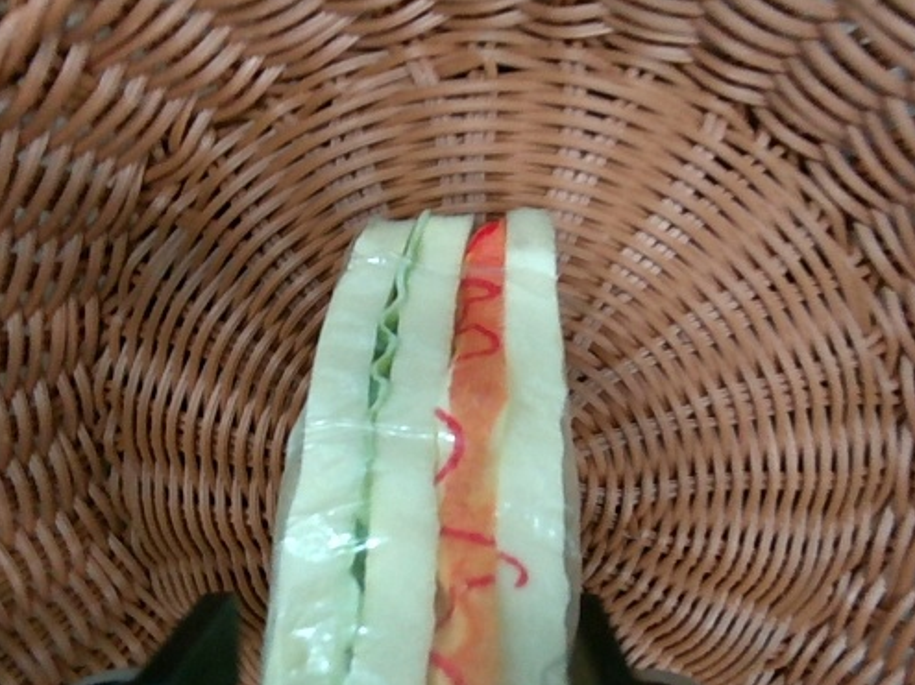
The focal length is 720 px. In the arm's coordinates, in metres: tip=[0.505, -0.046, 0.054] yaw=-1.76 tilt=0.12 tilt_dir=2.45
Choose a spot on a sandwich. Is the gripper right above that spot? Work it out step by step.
Sandwich: at (396, 667)
Where the gripper would land: (424, 534)
Gap right in the image ≈ 0.006 m, ignoring height (the point only appears left of the landing spot because of the viewpoint)
Gap up in the image ≈ 0.023 m, ignoring height (the point only appears below the landing spot because of the viewpoint)
Image right, in the arm's axes = (cos(yaw), sin(yaw)) = (cos(-1.76), sin(-1.76)) = (-0.188, -0.982)
Image up, in the arm's axes = (-sin(yaw), cos(yaw)) = (0.982, -0.188)
Move = gap right * image right + gap up * image up = 0.006 * (-0.188, -0.982) + 0.023 * (0.982, -0.188) = (0.021, -0.010) m
Target = tip + move = (0.505, -0.046) + (0.021, -0.010) = (0.526, -0.056) m
Length of the move = sqrt(0.021^2 + (-0.010)^2) = 0.023 m
Lined up (within 0.02 m)? 0.023 >= 0.02, so no
